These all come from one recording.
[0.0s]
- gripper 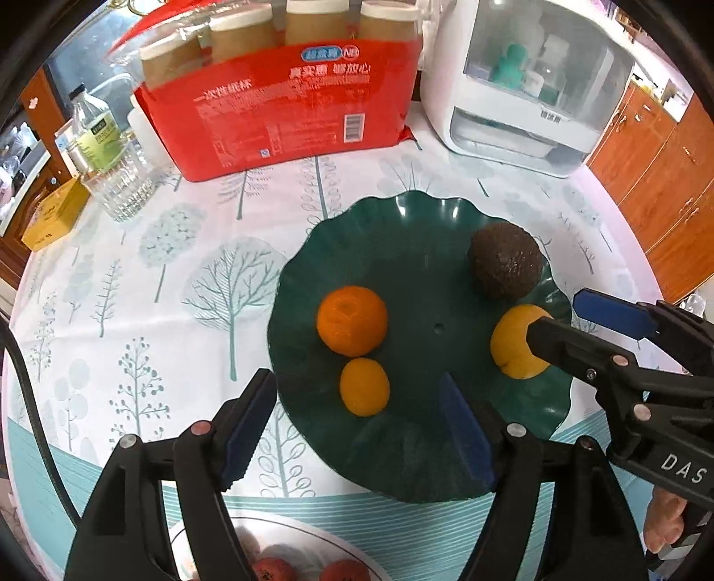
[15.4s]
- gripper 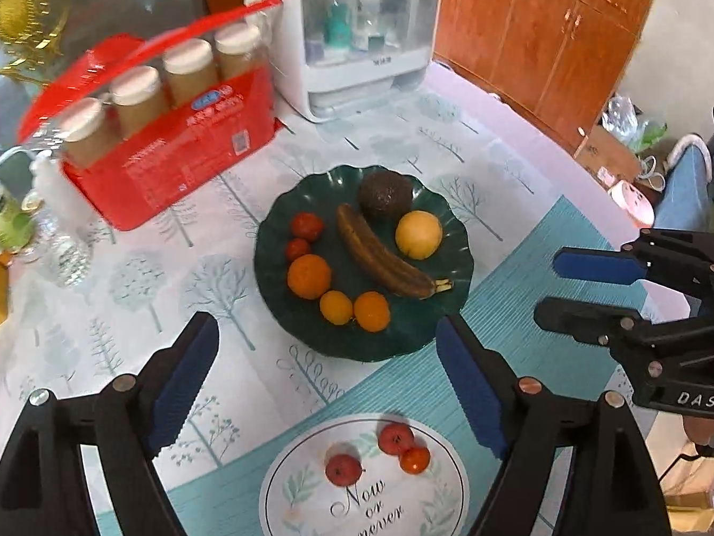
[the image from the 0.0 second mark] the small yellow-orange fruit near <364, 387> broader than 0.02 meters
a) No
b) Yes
b
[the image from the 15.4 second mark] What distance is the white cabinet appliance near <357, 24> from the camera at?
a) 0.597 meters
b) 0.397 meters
b
